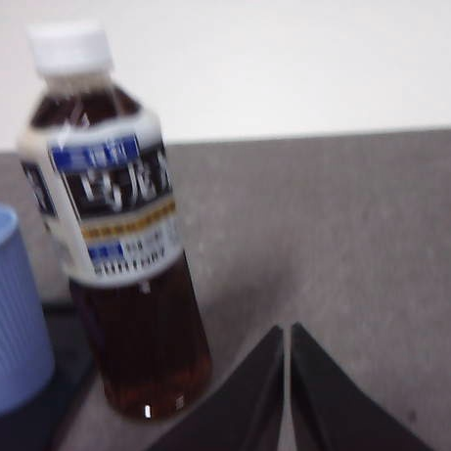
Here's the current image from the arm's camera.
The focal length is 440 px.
> Is it the blue cup or the bottle that's farther from the camera?
blue cup
> What length does the bottle have? In m, please. Number only.
0.200
